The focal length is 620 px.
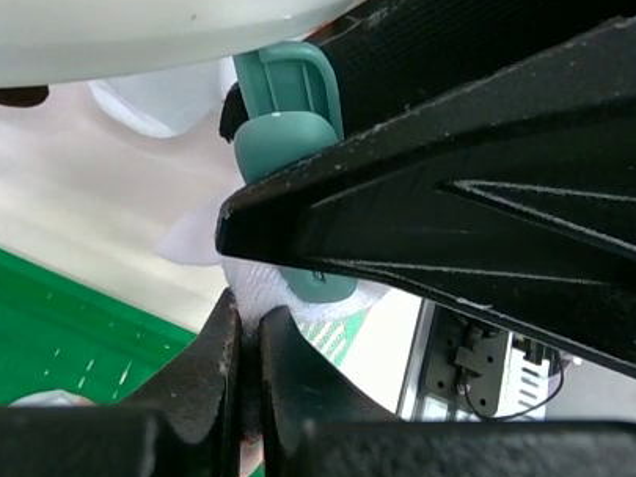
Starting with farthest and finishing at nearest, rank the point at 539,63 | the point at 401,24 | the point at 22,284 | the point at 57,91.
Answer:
the point at 57,91
the point at 22,284
the point at 401,24
the point at 539,63

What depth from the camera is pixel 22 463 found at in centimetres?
3.1

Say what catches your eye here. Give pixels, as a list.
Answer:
- white hanger [58, 10]

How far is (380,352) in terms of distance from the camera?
54.7 centimetres

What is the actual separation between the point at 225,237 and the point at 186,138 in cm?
50.0

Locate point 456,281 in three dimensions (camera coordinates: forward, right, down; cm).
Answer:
(10.4, 2.2, 0.7)

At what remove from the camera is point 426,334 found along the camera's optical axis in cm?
56.3

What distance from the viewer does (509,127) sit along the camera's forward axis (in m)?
0.075

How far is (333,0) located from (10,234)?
480mm

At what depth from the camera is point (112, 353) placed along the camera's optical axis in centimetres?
47.1

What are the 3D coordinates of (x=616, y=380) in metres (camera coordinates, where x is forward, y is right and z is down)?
(0.608, 0.278, 0.133)

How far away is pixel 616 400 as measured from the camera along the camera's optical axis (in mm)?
597

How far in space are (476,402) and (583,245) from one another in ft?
1.570

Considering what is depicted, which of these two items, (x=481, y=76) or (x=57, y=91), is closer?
(x=481, y=76)

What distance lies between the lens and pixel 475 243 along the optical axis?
0.097 metres

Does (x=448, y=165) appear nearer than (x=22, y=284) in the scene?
Yes

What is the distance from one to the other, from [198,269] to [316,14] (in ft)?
1.500

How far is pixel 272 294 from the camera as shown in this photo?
12.3 cm
